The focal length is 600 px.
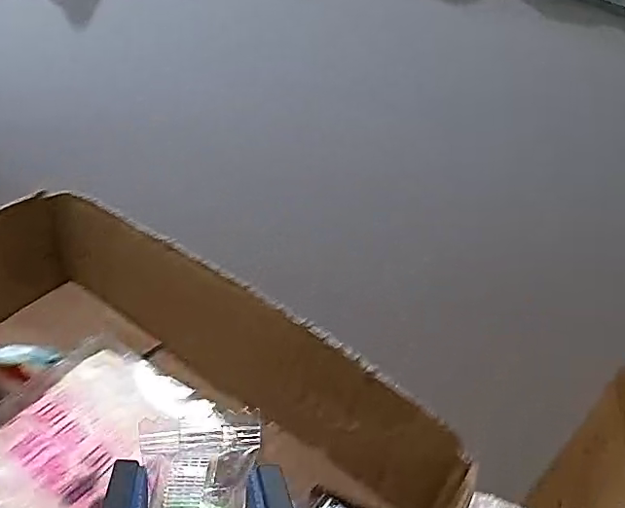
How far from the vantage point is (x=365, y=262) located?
0.717 metres

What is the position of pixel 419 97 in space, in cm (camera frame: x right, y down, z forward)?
(11.1, -15.8, 59.1)

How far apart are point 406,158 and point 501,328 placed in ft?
0.831

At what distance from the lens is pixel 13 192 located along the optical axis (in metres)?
0.766

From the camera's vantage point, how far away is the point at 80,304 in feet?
1.043

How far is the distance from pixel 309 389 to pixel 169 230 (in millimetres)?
532

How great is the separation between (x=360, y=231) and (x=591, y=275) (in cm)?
28.3

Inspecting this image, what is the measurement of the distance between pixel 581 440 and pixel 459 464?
2.212 feet

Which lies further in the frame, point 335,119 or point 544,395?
point 544,395

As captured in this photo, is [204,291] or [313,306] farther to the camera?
[313,306]

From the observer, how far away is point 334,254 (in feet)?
2.361

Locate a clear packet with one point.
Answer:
(202, 493)

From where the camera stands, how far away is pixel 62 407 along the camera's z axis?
0.720ft

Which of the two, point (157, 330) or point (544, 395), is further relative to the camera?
point (544, 395)

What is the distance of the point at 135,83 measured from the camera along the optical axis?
640 mm

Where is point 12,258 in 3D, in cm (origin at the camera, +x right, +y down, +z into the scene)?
(-16.2, 0.0, 29.7)

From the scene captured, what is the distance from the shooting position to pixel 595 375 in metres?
0.737

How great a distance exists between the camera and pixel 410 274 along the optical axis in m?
0.712
